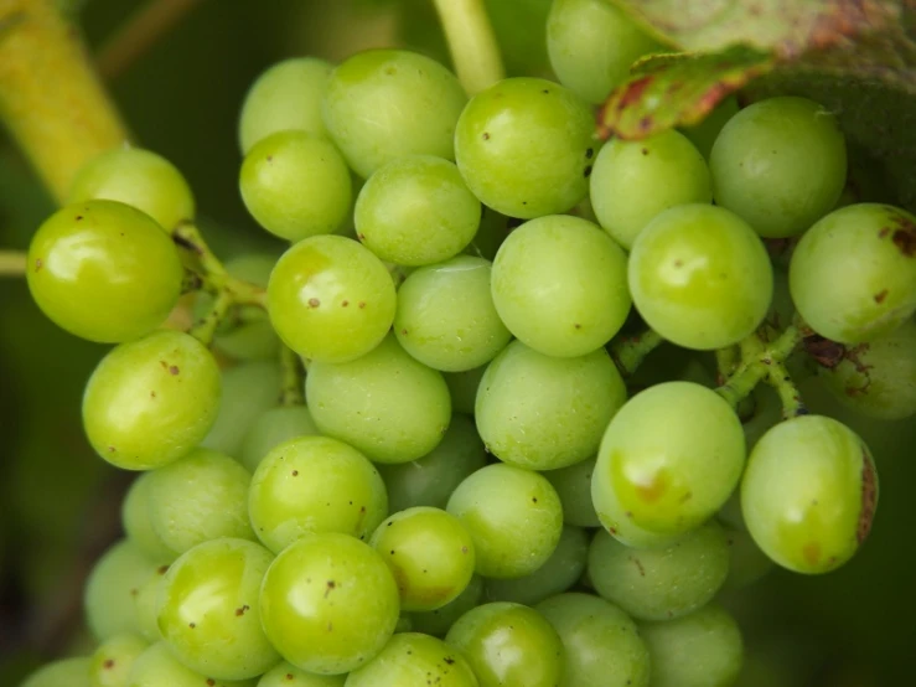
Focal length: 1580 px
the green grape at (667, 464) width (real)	0.6 inches
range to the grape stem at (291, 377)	7.0 inches
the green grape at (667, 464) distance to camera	5.5 inches
